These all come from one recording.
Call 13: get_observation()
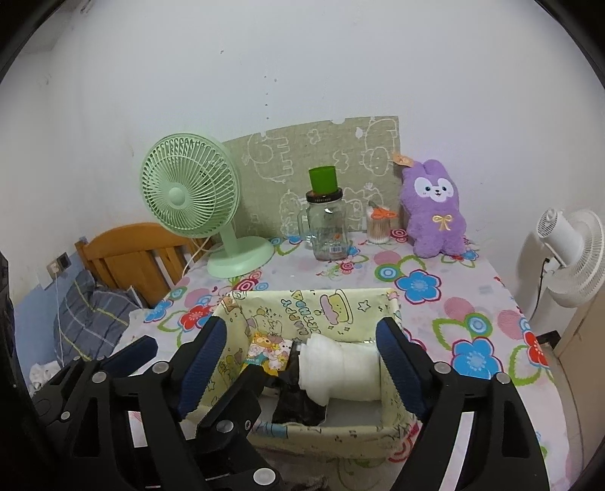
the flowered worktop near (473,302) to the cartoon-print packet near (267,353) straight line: 320 mm.
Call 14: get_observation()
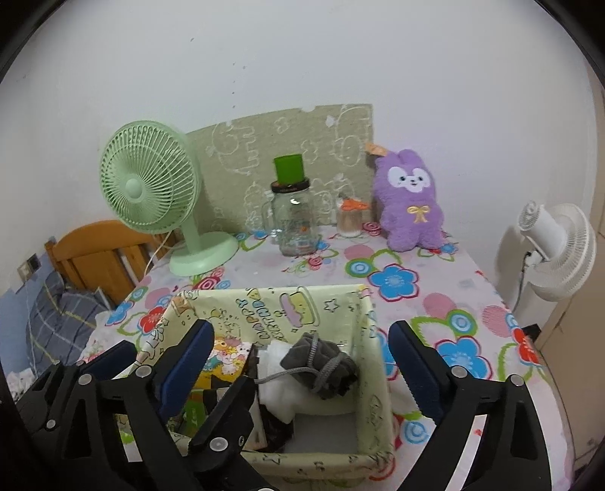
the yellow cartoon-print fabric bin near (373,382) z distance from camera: 129 mm.
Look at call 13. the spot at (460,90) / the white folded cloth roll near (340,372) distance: 628 mm.
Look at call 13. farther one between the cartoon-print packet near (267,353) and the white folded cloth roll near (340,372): The cartoon-print packet.
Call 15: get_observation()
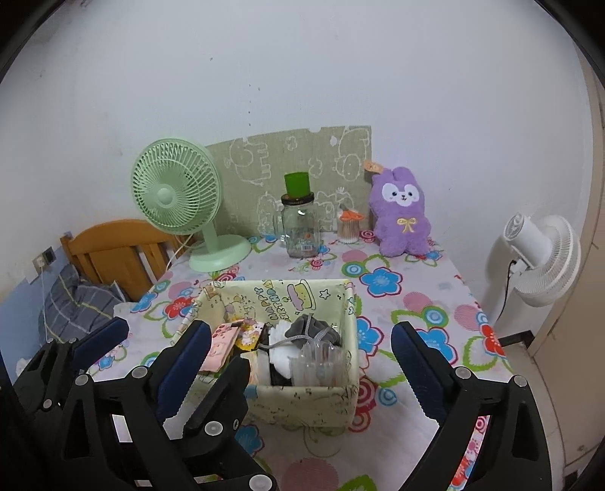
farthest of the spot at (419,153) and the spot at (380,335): The spot at (419,153).
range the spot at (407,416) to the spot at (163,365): 258 mm.
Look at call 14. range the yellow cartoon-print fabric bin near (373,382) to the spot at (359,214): 382 mm.
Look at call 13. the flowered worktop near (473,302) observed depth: 293 mm.
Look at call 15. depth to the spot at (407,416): 201 mm.
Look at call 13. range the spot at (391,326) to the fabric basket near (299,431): 93 mm.
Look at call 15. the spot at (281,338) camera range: 266 mm.
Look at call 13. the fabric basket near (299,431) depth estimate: 122 mm.
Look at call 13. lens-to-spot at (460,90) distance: 343 mm.
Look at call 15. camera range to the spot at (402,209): 468 mm.
